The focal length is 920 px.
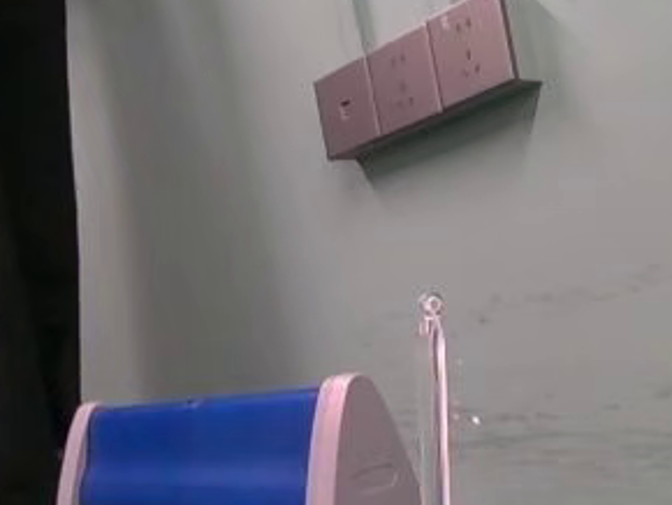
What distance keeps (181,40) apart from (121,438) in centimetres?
75.6

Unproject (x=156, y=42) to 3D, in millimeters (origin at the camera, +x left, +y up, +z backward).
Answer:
(246, 287, -1295)

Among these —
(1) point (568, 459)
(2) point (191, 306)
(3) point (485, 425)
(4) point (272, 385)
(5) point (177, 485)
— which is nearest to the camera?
(5) point (177, 485)

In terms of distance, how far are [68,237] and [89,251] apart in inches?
6.34

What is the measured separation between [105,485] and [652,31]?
533 mm

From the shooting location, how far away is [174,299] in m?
1.305

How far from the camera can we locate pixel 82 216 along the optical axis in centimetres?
150.7

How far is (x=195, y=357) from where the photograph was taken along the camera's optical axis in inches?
50.07

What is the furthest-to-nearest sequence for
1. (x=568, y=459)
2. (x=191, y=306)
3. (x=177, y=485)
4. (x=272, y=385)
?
(x=191, y=306), (x=272, y=385), (x=568, y=459), (x=177, y=485)

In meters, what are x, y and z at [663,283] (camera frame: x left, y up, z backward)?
(-0.263, -0.025, -0.718)

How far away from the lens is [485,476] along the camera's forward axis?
34.40 inches

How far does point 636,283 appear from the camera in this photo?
29.11 inches

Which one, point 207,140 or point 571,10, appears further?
point 207,140

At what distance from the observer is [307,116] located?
1.054 metres

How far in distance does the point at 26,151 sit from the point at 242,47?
390 millimetres

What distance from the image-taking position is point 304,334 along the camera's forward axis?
108.3 centimetres

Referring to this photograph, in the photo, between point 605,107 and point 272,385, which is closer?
point 605,107

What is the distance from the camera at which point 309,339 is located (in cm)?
107.6

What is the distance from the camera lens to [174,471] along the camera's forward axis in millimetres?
552

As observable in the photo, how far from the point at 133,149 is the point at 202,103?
0.654ft

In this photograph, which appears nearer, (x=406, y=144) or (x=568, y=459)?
(x=568, y=459)

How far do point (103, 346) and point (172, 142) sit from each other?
0.397 meters

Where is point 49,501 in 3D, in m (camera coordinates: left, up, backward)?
(0.321, -0.281, -1.023)
